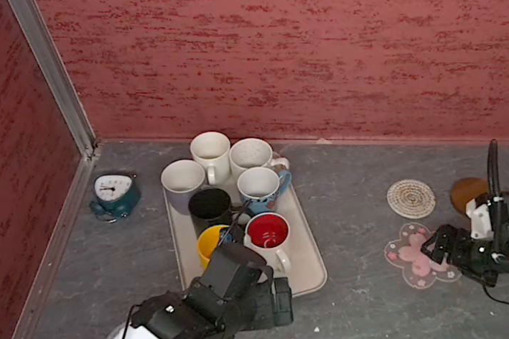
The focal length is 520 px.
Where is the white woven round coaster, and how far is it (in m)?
(412, 200), 1.129 m
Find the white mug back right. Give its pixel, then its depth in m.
(247, 154), 1.132 m
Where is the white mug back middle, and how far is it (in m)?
(212, 149), 1.124 m
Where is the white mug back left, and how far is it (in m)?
(181, 177), 1.078 m
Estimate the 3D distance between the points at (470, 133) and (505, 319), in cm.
47.1
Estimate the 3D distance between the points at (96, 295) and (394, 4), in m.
0.790
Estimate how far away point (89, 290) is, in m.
0.996
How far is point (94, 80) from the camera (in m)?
1.141
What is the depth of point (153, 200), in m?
1.132
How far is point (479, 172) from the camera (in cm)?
118.2
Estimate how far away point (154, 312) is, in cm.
57.2
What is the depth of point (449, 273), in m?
1.017
